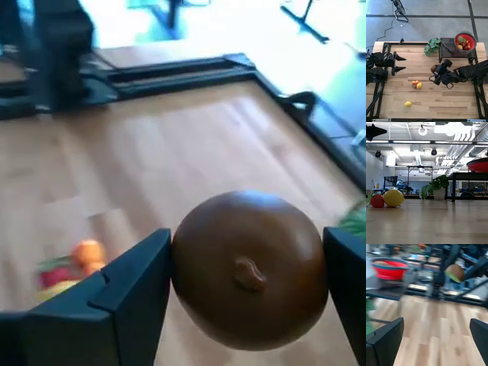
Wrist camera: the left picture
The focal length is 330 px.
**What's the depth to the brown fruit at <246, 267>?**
79 mm

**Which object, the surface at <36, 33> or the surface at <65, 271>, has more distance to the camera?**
the surface at <36, 33>

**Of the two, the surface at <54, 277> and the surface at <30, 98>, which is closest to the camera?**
the surface at <54, 277>

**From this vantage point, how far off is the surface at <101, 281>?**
70 mm

